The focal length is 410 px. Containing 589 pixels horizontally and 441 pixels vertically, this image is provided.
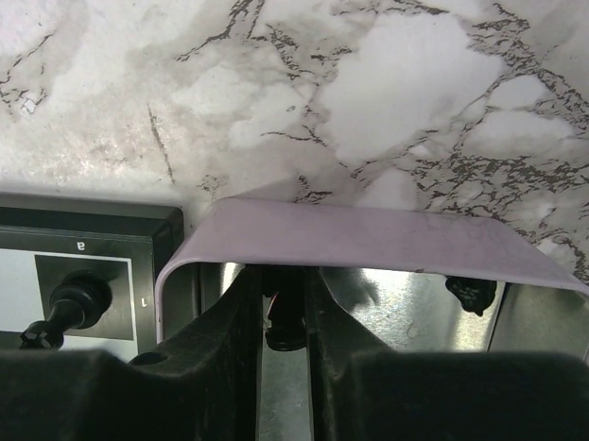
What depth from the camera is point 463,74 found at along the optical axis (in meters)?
0.13

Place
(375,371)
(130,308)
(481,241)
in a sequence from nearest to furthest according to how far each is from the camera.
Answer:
(375,371), (481,241), (130,308)

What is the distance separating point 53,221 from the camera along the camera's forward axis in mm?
134

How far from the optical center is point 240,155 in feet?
0.46

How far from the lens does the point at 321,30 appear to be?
0.13 meters

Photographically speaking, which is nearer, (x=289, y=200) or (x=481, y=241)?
(x=481, y=241)

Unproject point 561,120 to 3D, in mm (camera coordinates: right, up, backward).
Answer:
(88, 33, -134)

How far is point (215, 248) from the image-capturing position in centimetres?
10.6

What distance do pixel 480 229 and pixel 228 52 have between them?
10.0cm

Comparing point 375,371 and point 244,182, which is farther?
point 244,182

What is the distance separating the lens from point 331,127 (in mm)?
137

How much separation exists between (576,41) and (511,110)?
0.089ft

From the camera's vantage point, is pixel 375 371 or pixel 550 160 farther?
pixel 550 160

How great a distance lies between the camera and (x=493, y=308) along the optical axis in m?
0.15

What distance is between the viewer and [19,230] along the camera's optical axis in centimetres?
13.5

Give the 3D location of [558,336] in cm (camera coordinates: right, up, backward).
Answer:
(7.7, -3.4, -11.7)

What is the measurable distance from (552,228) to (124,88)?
0.513 feet

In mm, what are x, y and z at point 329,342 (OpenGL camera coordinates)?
(7, -24, -81)

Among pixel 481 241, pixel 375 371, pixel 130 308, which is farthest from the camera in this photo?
pixel 130 308

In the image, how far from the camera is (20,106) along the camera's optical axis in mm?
138

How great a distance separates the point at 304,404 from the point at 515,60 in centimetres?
15.2

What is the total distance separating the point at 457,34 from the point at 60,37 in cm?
12.5

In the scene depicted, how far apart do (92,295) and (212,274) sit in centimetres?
4.1
